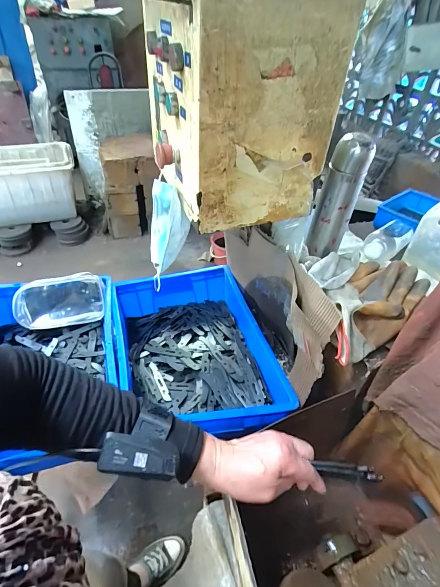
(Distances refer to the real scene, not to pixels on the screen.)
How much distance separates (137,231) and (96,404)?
2052 millimetres

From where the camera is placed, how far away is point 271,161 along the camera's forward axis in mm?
462

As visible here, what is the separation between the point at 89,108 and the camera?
1990mm

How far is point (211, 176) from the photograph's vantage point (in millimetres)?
453

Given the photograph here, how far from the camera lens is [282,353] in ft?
2.49

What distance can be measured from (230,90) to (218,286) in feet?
1.83

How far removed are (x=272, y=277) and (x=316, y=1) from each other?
1.423 ft

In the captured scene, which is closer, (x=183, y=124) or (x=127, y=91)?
(x=183, y=124)

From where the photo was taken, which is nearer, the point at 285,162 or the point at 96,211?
the point at 285,162

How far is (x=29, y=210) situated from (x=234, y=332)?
177.7 centimetres

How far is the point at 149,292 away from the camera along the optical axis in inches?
33.82

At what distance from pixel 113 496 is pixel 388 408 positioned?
3.435ft

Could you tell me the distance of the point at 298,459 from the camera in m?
0.38

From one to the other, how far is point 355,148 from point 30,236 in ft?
6.88

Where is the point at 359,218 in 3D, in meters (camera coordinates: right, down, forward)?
(0.377, -0.205, 0.918)

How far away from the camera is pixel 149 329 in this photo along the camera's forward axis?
84.4 cm

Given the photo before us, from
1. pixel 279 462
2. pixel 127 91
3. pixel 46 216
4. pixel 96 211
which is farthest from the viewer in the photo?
pixel 96 211

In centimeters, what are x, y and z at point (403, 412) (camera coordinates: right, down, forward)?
(22.5, 14.6, 42.8)

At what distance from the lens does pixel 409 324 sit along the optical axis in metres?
0.48

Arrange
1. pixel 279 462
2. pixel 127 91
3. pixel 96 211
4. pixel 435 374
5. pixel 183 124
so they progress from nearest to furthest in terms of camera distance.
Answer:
pixel 279 462 → pixel 435 374 → pixel 183 124 → pixel 127 91 → pixel 96 211

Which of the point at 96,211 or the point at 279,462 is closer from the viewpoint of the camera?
the point at 279,462

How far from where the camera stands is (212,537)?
0.47m

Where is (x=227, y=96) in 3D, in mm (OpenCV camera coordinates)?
(8, -230, 386)
